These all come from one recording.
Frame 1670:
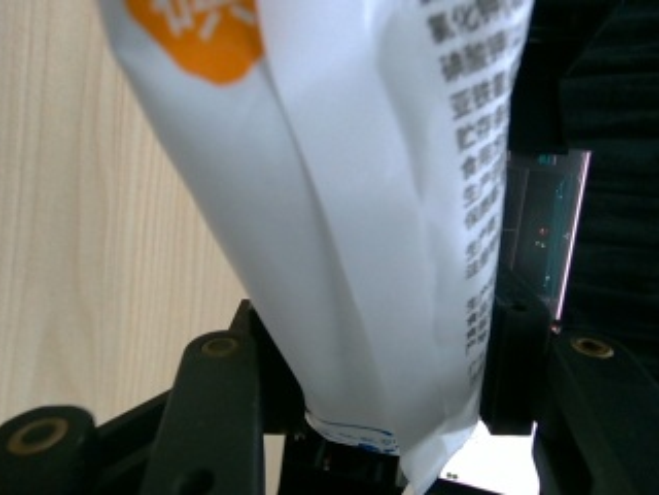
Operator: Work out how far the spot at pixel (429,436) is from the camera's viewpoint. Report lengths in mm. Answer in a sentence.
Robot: I'd estimate 82 millimetres.
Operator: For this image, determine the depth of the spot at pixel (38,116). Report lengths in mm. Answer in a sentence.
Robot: It's about 177 millimetres away.
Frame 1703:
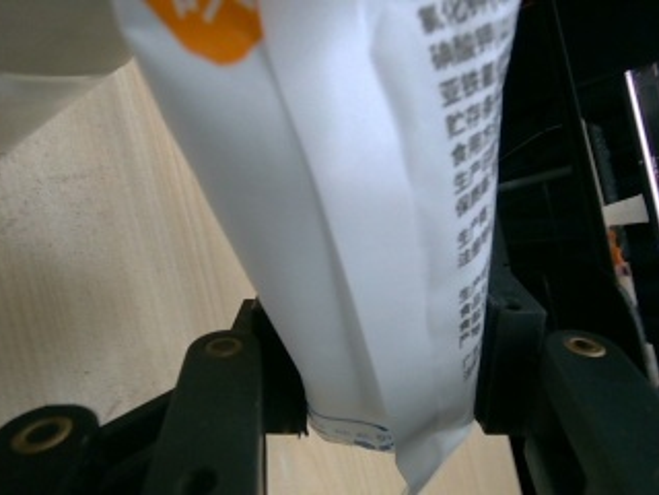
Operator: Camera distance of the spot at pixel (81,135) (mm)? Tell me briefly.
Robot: Looks like 170 millimetres.
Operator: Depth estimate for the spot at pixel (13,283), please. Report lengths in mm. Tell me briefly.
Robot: Around 142 millimetres.
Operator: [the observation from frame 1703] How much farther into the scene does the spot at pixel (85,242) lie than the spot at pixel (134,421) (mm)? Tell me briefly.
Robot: By about 98 millimetres.
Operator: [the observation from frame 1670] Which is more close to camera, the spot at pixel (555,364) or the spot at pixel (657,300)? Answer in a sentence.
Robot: The spot at pixel (555,364) is nearer the lens.
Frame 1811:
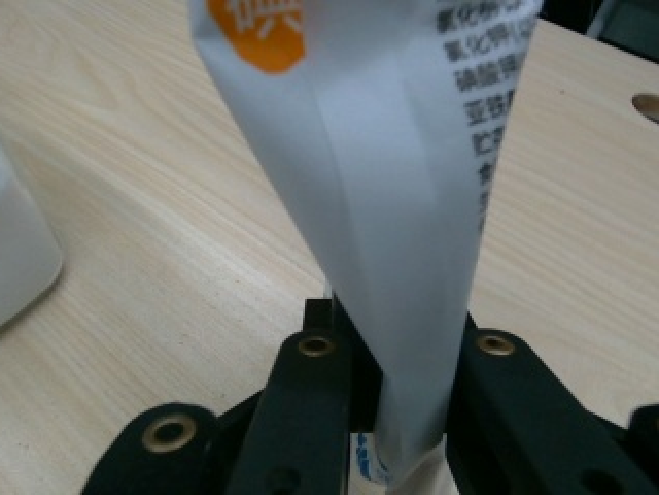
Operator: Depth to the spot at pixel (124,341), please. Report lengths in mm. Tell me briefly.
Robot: 161 millimetres or so.
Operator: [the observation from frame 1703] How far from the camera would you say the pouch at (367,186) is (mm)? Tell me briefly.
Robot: Estimated at 52 millimetres.
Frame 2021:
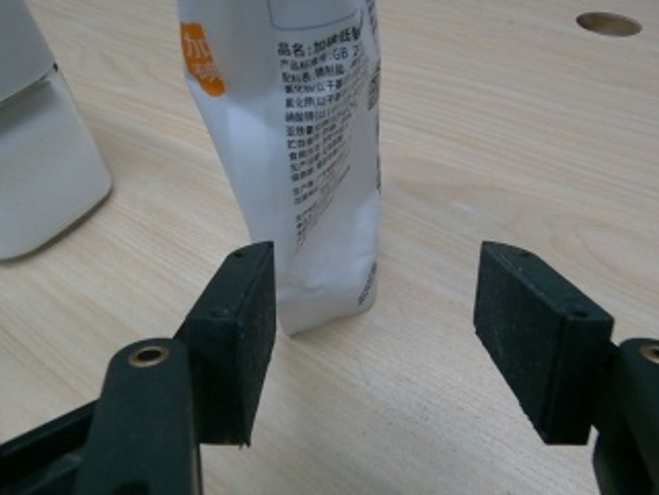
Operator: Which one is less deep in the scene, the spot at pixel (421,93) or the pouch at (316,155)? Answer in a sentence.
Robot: The pouch at (316,155) is nearer.
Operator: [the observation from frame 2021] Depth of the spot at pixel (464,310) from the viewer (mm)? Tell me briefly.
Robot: Around 179 millimetres.
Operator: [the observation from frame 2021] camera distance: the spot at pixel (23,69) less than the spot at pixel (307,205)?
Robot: no
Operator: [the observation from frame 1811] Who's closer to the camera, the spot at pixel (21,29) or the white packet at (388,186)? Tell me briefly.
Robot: The white packet at (388,186), I think.
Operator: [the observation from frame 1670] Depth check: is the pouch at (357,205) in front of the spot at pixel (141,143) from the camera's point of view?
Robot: yes
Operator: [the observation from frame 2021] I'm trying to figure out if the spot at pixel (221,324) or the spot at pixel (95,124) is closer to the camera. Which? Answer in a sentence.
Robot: That's the spot at pixel (221,324).
